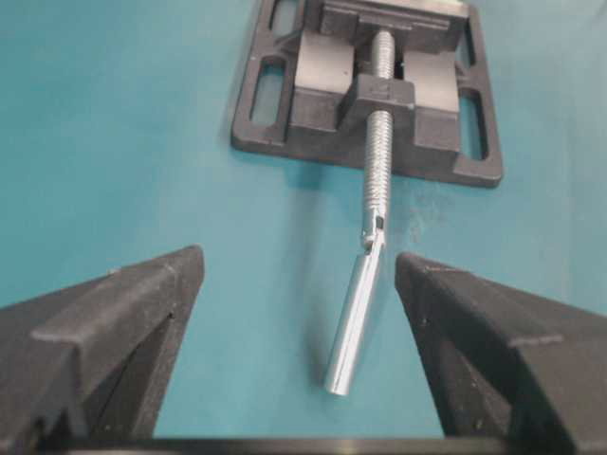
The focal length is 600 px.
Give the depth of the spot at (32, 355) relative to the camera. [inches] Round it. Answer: I'd estimate 4 in.
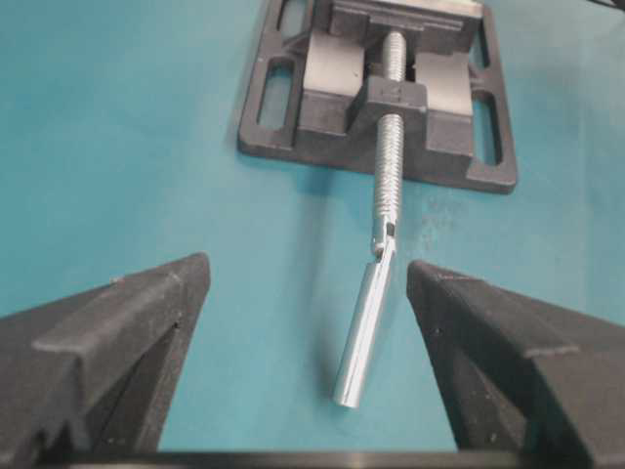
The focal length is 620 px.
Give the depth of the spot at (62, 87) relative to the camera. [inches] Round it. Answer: I'd estimate 15 in.
